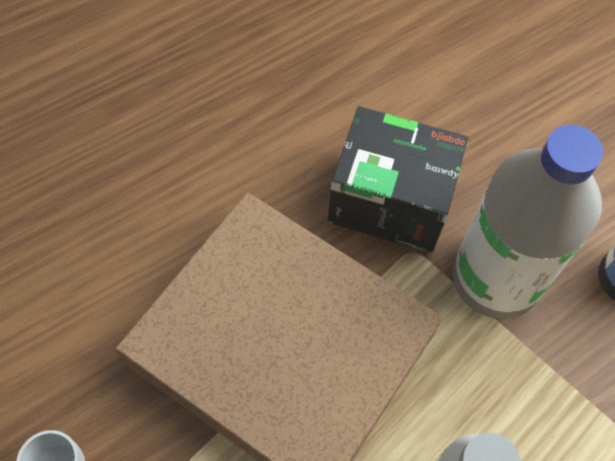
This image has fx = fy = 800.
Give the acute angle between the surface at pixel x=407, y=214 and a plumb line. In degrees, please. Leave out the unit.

0

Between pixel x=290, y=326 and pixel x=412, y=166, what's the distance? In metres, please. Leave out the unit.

0.14

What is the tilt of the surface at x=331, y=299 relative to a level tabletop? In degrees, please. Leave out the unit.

0

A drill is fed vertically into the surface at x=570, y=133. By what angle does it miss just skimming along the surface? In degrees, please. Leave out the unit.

90

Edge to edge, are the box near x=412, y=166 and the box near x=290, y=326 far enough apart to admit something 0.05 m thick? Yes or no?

No.

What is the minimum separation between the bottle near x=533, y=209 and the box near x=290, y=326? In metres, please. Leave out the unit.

0.03

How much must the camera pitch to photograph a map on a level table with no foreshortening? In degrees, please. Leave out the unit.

26

